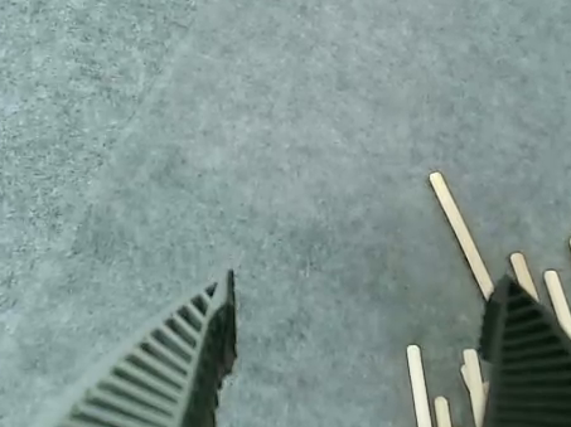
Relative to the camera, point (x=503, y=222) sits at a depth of 0.269 m.
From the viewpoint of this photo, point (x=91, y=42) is 0.266 m away.
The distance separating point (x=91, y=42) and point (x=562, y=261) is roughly 0.244 m.
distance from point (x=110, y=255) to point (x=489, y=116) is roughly 0.190 m
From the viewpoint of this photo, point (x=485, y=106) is 0.278 m away.
